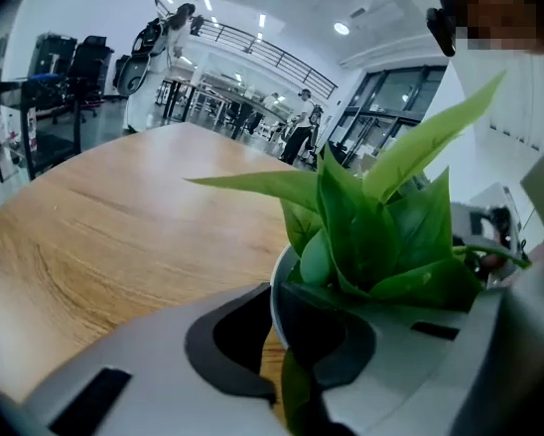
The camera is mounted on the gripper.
How far away from the viewer does point (176, 174) sit?

27.1 centimetres

camera to point (384, 102) distance pls

306.1 centimetres

Point (193, 162) or point (176, 196), farther from camera?

Point (193, 162)

How much further away from here is point (378, 124) than point (144, 164)?

302.4 centimetres

